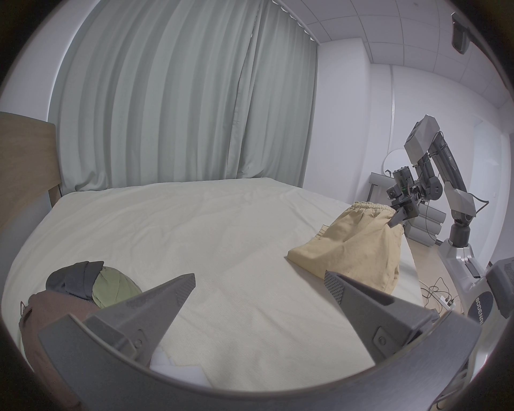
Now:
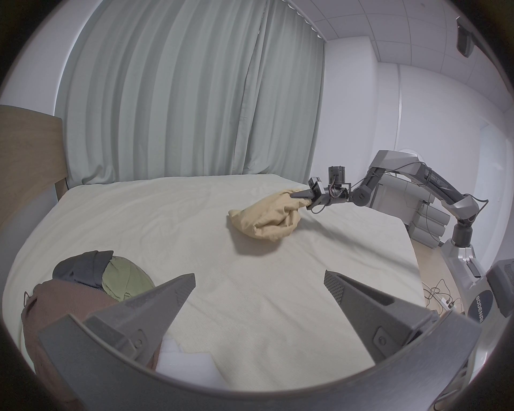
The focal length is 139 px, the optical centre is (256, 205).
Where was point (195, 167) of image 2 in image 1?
[188, 172]
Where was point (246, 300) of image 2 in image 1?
[237, 311]
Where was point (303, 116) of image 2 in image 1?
[296, 119]
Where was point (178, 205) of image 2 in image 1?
[170, 212]
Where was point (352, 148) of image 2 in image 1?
[346, 150]
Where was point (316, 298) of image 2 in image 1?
[310, 307]
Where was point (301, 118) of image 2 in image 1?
[294, 121]
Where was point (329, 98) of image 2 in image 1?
[323, 101]
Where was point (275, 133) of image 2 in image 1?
[269, 137]
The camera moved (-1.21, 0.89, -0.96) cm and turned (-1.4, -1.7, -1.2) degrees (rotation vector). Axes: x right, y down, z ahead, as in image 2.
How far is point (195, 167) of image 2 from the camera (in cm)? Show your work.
Same point in image 1: (188, 172)
Lens distortion: too large to triangulate
Estimated depth ≈ 110.3 cm
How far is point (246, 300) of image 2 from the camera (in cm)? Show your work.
Same point in image 1: (237, 311)
Lens distortion: too large to triangulate
Estimated depth ≈ 22.1 cm
